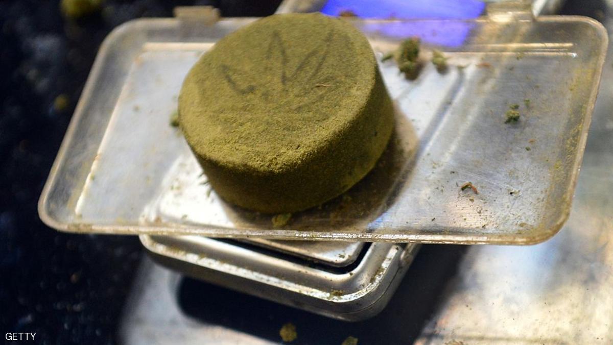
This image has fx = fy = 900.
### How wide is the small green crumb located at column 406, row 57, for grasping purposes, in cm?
1 centimeter.

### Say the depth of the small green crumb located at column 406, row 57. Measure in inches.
9 inches.

